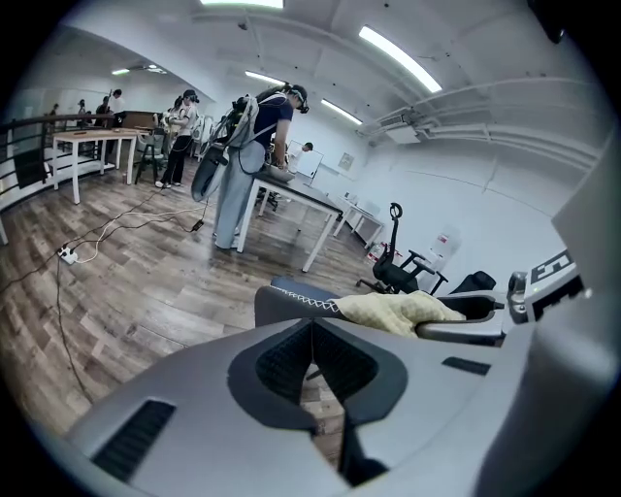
camera to the point at 383,140 distance pls
Give it in meters. Roughly is fine. Digits only.
Answer:
3.6
What's the camera's distance to the point at 383,121? Give it in meters. Roughly is fine. Digits only.
Answer:
2.6
what is distance of the point at 406,151 to the camera
Give it in meters. Roughly is fine. Digits only.
Answer:
2.8
Does the camera see the point at 273,222 at a greater distance than the point at 254,155?
Answer:
Yes.
Check whether the distance from the camera to the point at 303,138 is below 8 m.
Answer:
Yes.
distance camera the point at 273,205
Give it in meters. Roughly is fine. Digits only.
Answer:
2.7
